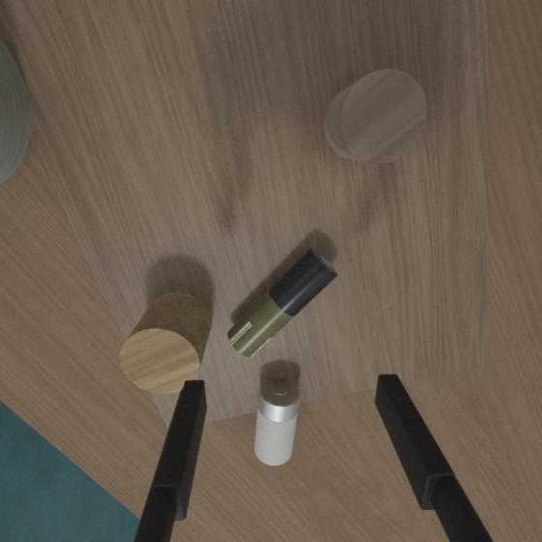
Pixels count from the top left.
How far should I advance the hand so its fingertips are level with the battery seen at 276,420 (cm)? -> About 5.4 centimeters.
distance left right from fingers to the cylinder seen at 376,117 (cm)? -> Roughly 3.5 centimeters to the right.
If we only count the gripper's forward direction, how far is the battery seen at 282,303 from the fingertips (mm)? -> Around 60 millimeters to go.
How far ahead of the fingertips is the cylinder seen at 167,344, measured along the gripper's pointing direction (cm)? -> 4.0 centimeters from the fingertips.
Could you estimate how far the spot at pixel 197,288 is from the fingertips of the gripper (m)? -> roughly 0.095 meters
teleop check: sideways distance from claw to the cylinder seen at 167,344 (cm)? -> Probably 5.7 centimeters to the left.
